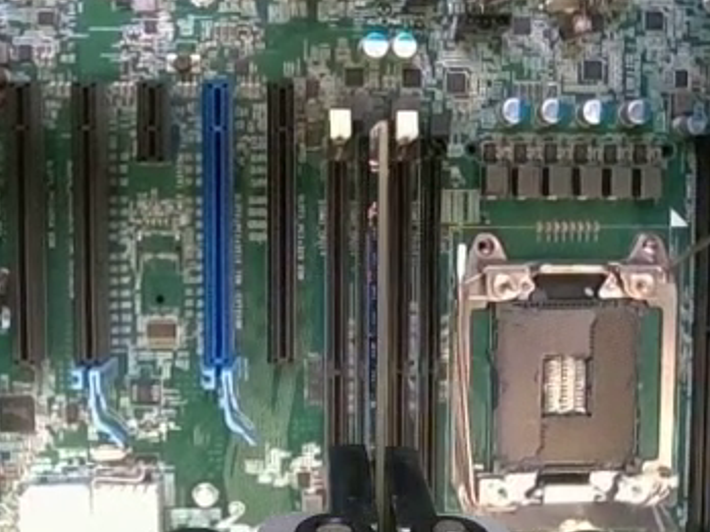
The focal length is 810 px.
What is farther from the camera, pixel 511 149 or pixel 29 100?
pixel 511 149

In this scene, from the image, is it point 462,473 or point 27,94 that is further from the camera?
point 462,473

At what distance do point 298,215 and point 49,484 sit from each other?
0.395 ft

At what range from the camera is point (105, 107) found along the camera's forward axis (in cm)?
25.0

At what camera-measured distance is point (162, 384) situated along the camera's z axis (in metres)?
0.26

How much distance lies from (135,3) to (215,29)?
0.03 metres

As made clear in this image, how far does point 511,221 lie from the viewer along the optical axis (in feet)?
0.88

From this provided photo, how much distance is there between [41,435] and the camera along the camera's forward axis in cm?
26.2

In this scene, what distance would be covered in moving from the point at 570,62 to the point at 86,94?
157 mm

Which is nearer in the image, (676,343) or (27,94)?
(27,94)

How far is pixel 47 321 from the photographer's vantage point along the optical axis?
0.26 m

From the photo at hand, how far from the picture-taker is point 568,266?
0.27 metres

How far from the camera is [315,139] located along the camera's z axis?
260 millimetres

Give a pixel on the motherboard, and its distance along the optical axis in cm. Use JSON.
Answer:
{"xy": [151, 300], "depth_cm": 26.1}

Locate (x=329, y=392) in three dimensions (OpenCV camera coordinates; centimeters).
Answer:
(-0.9, 4.1, 26.7)

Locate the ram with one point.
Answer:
[382, 341]

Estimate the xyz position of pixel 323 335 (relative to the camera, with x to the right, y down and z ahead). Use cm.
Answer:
(-1.1, 2.3, 26.7)

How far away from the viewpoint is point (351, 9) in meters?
0.26

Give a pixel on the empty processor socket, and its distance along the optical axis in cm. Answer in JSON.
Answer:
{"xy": [564, 369], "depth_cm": 27.5}
